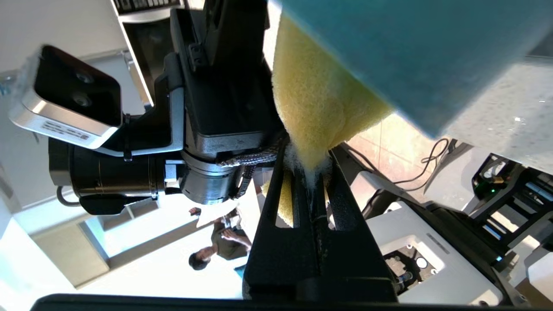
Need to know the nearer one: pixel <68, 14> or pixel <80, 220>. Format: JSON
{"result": "pixel <68, 14>"}

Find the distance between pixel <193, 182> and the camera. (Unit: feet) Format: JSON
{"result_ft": 0.7}

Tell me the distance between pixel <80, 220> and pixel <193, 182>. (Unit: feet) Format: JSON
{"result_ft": 11.6}

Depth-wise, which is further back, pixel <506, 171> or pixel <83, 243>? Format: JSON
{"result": "pixel <83, 243>"}

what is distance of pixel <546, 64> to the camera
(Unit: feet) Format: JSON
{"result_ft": 0.8}

